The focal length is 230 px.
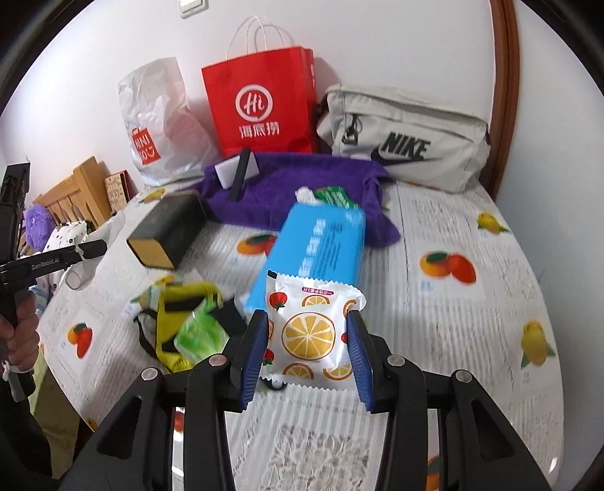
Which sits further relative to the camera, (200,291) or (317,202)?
(317,202)

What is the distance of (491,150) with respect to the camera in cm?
43.6

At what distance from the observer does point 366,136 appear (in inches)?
15.30

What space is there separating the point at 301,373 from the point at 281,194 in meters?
0.341

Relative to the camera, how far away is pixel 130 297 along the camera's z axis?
0.872 feet

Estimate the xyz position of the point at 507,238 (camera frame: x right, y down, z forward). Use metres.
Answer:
(0.348, -0.033, 0.292)

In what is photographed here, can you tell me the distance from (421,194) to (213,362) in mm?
430

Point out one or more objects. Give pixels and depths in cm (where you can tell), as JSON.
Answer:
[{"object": "purple towel", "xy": [283, 179], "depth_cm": 45.0}, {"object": "green tissue pack", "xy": [198, 332], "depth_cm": 17.3}, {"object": "blue tissue pack", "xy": [321, 249], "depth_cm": 21.8}, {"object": "fruit-print tablecloth", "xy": [472, 321], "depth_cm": 20.5}, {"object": "grey Nike bag", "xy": [408, 140], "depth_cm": 36.2}, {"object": "yellow pouch", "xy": [183, 314]}]

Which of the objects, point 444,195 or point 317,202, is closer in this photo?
point 317,202

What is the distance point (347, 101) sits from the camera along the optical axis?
0.374 metres

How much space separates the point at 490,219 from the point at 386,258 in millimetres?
256

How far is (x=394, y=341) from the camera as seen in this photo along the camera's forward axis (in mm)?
206

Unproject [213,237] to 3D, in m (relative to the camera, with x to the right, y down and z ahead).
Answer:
(-0.146, -0.030, 0.341)

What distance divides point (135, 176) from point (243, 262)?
81.3 centimetres

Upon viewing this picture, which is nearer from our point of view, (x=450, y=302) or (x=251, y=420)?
(x=251, y=420)

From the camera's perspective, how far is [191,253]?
32.1cm

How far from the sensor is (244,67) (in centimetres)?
35.1

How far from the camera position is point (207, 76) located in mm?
367
